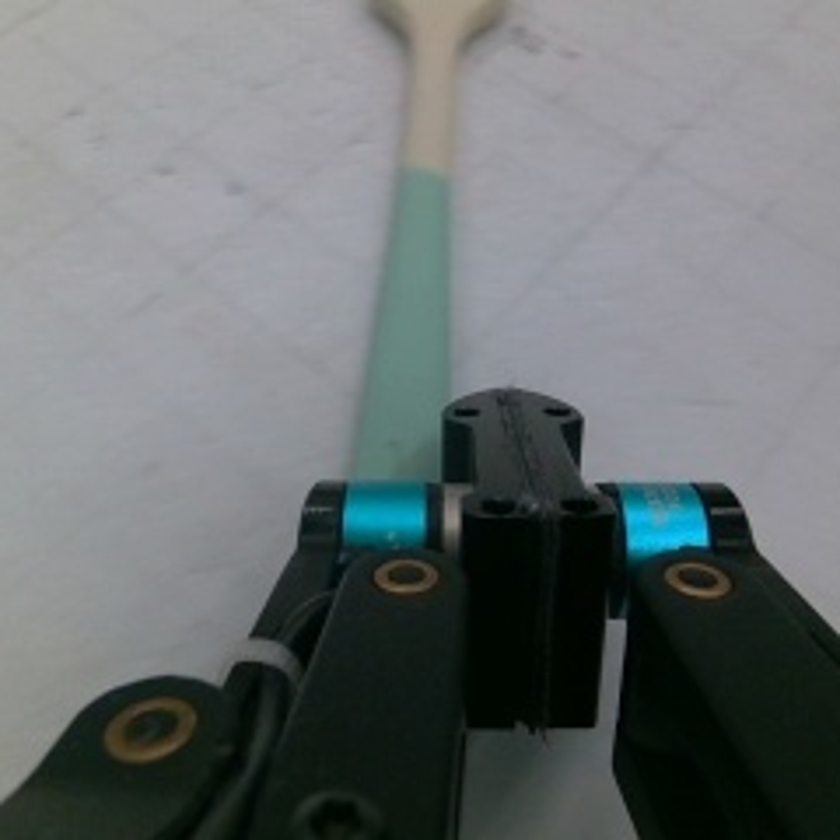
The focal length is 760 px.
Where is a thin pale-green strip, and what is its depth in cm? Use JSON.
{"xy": [407, 379], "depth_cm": 12.4}
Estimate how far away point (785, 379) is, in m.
0.13
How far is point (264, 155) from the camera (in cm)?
14.7
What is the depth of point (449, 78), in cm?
15.9
